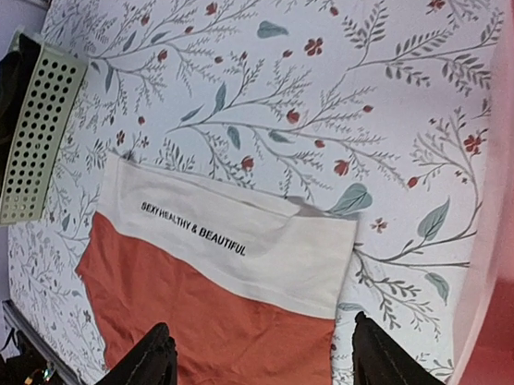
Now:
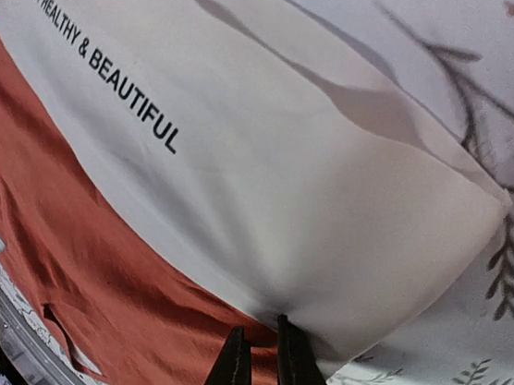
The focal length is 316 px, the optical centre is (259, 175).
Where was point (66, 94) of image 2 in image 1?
[201, 256]
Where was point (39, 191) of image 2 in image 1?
[168, 303]
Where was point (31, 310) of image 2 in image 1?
out of view
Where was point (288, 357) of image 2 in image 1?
on the gripper
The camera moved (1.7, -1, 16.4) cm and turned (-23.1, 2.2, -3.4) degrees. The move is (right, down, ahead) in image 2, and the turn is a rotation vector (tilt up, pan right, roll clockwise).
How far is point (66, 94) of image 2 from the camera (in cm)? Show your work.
Same point in image 1: (201, 256)
Lens distortion: too large to triangulate
Depth ≈ 11.2 cm
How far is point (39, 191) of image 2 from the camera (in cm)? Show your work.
Same point in image 1: (168, 303)
Lens distortion: too large to triangulate
Depth ≈ 14.8 cm
